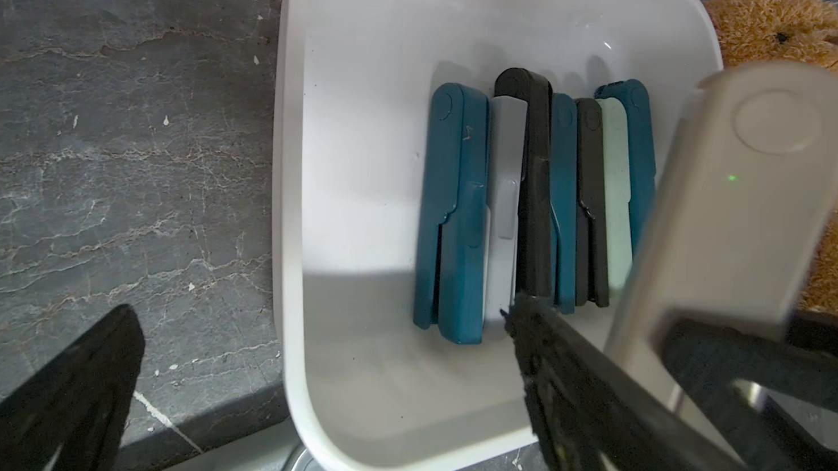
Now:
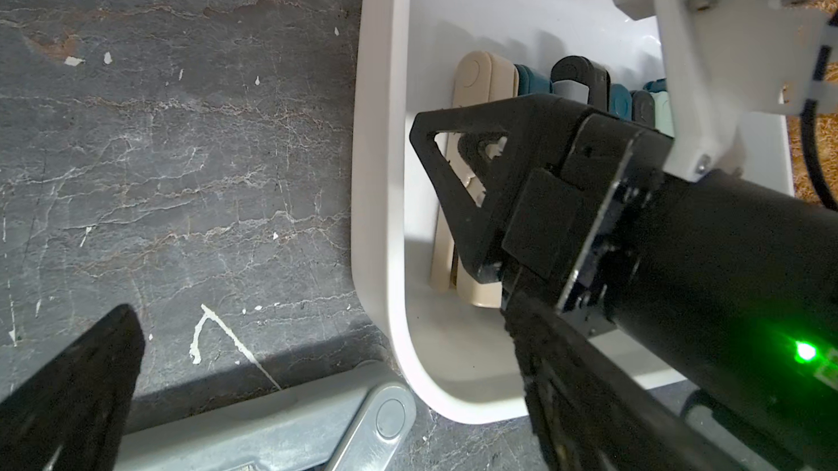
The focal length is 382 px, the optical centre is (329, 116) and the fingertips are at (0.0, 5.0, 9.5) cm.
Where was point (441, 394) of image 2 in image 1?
[344, 461]
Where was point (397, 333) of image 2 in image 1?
[295, 393]
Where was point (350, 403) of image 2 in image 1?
[273, 466]
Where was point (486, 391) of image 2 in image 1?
[407, 449]
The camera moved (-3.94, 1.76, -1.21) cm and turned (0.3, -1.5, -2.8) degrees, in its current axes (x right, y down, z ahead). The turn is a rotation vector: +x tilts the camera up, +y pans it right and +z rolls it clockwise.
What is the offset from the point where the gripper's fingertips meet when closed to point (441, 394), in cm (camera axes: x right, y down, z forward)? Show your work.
In image 1: (344, 461)
Lens distortion: small
Corrected for the turn = (344, 461) rotated by (-0.3, 1.5, 2.8) degrees = (337, 465)
Shift in x = 337 − 441 = -104 px
Pixels from centre = 337 − 329 = 8 px
Depth = (focal length × move right − pixels from centre × move ahead) ÷ shift = (382 × (-3.94) − 8 × (-1.21)) ÷ (-104) = (-1505.08 − (-9.68)) ÷ (-104) = -1495.4 ÷ (-104) = 14.4 cm
Right of the camera ≈ 4.2 cm
Down from the camera ≈ 9.8 cm
From the fingertips = (right, down, depth) − fingertips = (4.2, 9.8, 14.4) − (0.0, 5.0, 9.5) = (4.2, 4.8, 4.9) cm
Between the fingers? no
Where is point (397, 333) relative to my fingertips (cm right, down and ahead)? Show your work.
In image 1: (295, 393)
Lens distortion: small
Corrected for the turn = (295, 393) rotated by (-0.3, 1.5, 2.8) degrees = (291, 394)
Shift in x = 291 − 397 = -106 px
Pixels from centre = 291 − 329 = -38 px
Depth = (focal length × move right − pixels from centre × move ahead) ÷ shift = (382 × (-3.94) − (-38) × (-1.21)) ÷ (-106) = (-1505.08 − 45.98) ÷ (-106) = -1551.06 ÷ (-106) = 14.6 cm
Right of the camera ≈ 2.6 cm
Down from the camera ≈ 7.7 cm
From the fingertips = (right, down, depth) − fingertips = (2.6, 7.7, 14.6) − (0.0, 5.0, 9.5) = (2.6, 2.7, 5.1) cm
Between the fingers? no
